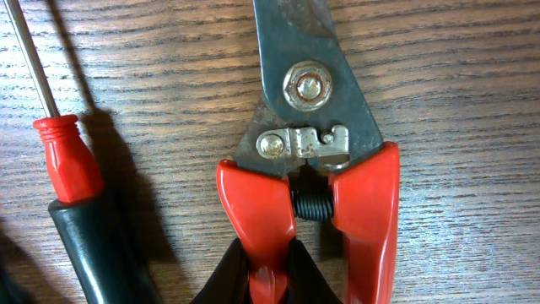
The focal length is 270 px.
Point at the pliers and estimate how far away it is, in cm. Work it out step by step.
Position in the image: (308, 122)
Endpoints: (235, 150), (399, 157)
Apparent size = √((399 - 235)² + (157 - 150)²) = 164 px
Actual size ≈ 4.4 cm
Distance from the camera = focal length · actual size / apparent size = 270 · 4.4 / 164 = 7.2 cm
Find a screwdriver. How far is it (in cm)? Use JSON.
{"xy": [113, 275], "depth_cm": 8.1}
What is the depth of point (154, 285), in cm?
10.1
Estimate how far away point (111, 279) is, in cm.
8.1
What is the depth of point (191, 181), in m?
0.090
